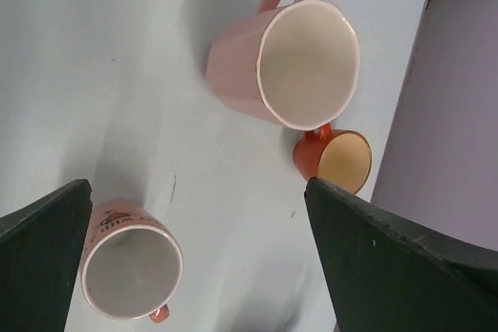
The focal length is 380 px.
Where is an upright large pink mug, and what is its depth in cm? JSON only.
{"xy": [287, 64], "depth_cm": 31.3}
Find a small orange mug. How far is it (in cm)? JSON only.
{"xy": [335, 157], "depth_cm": 33.7}
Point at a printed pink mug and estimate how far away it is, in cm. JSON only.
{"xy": [129, 270], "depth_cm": 28.6}
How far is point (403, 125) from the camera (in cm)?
47.3
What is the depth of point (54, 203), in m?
0.12
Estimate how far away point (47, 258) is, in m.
0.11
